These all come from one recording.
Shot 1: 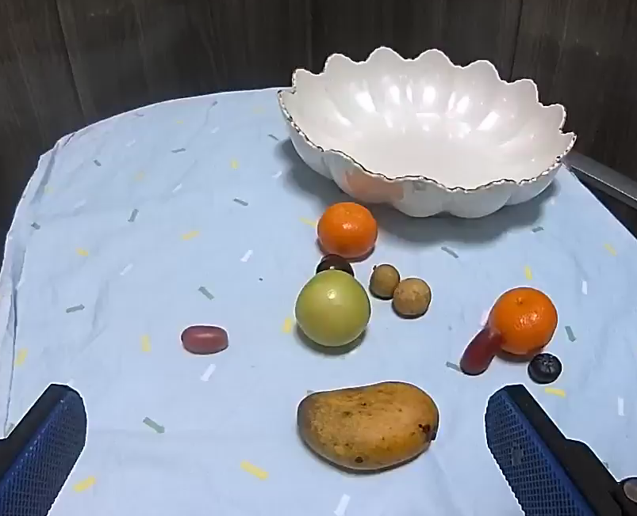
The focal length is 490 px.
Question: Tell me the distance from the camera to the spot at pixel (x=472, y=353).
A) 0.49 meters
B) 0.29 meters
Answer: B

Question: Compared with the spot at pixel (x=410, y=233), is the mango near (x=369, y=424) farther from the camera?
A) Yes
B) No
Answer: B

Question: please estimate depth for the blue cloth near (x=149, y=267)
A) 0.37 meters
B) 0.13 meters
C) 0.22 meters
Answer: A

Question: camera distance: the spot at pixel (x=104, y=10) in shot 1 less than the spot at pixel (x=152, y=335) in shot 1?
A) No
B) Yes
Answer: A

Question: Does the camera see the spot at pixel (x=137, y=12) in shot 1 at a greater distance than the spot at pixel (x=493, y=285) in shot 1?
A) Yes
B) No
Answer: A

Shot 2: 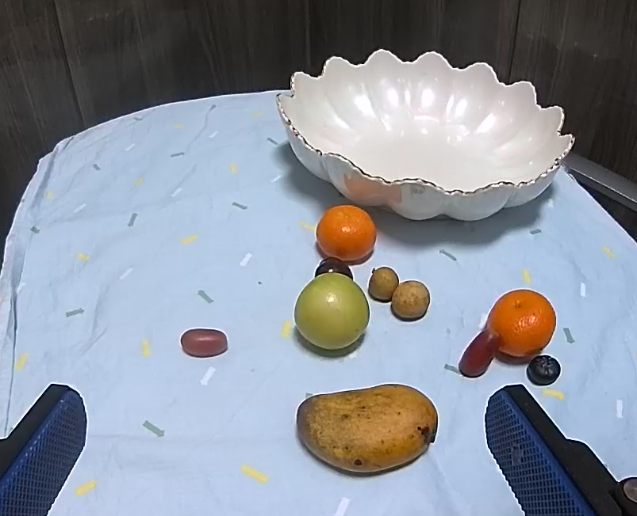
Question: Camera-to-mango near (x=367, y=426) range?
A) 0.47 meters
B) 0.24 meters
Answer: B

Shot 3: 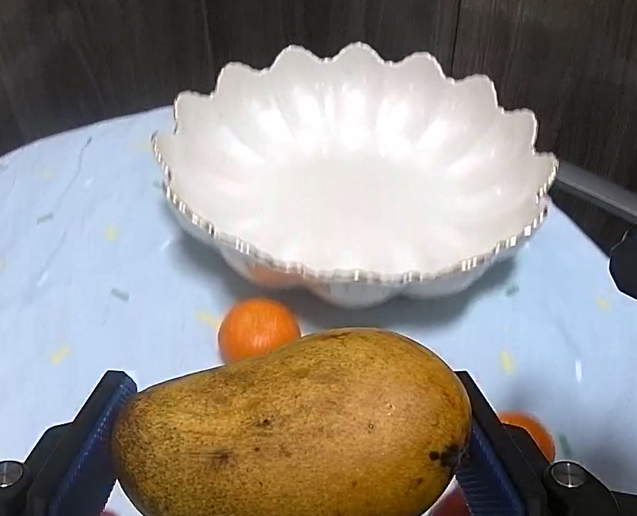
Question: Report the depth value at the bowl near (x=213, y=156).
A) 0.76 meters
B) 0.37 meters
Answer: B

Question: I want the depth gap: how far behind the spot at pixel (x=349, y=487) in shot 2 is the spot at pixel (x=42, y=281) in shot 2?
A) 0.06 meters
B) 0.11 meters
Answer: B

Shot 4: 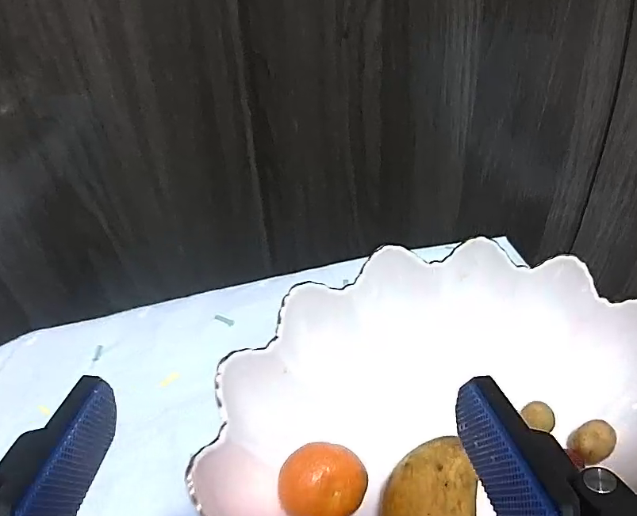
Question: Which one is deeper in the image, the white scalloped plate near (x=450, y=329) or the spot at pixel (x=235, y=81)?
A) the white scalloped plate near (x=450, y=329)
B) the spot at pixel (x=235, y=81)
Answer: B

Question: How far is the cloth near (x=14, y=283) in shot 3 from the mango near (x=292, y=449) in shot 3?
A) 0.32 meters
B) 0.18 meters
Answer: A

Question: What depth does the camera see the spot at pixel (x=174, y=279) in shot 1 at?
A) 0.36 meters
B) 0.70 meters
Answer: A

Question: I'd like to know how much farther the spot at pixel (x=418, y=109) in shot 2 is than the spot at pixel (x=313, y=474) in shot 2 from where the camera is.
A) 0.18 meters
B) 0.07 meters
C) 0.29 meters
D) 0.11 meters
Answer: C

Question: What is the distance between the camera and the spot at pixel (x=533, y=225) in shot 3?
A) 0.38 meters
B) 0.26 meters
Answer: B

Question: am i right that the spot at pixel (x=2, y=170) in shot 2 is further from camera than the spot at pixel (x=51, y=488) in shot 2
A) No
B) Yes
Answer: B

